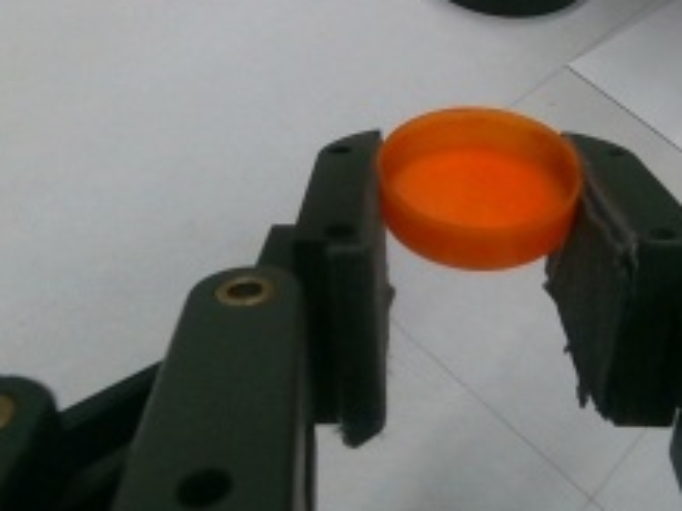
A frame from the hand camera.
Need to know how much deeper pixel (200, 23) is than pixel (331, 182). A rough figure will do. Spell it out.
one hundred forty-four millimetres

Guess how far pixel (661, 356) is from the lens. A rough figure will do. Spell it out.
eighty-three millimetres

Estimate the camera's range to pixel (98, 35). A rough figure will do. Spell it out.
two hundred thirty-nine millimetres

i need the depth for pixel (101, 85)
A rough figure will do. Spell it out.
two hundred twenty-five millimetres

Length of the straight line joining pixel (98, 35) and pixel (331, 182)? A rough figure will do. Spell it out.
one hundred seventy-four millimetres

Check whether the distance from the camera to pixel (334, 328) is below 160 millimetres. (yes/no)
yes

